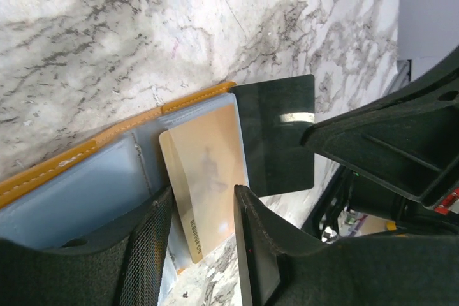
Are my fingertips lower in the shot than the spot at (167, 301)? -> No.
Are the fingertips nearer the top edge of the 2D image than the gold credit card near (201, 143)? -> No.
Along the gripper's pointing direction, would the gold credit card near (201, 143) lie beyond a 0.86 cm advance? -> Yes.
